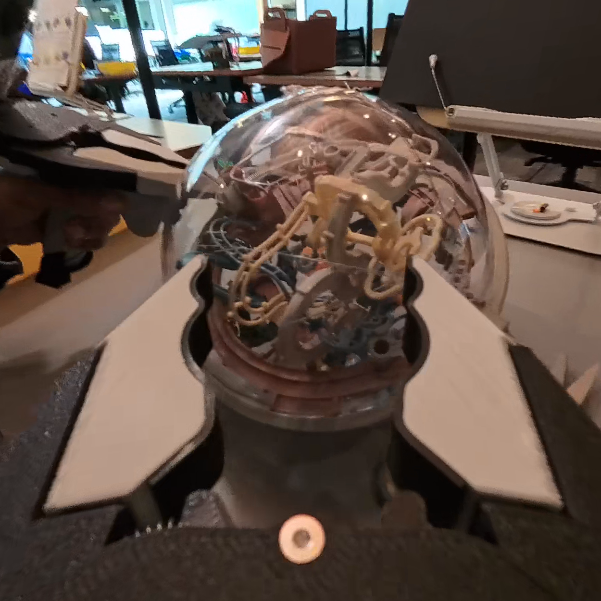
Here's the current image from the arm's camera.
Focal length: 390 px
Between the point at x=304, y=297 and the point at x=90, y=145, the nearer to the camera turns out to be the point at x=304, y=297.
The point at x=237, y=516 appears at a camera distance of 22.2 centimeters.
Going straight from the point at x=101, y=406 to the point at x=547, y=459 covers 8.3 centimeters.
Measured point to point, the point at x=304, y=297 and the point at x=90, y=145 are 23.6 centimeters apart.
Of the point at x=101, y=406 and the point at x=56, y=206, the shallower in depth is the point at x=101, y=406.
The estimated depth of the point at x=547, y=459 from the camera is 6.6 centimeters.
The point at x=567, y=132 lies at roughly 38.4 centimeters from the camera.
